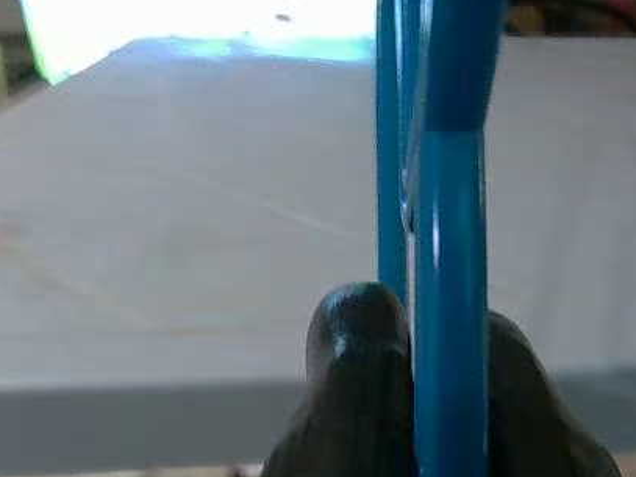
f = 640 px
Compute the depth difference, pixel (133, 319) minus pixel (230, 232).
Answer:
-2.6 in.
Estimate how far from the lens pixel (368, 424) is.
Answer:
2.5 in.
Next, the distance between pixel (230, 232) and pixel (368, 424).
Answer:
9.8 in.
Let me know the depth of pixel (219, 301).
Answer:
9.8 in.
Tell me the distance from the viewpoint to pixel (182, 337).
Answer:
8.9 in.
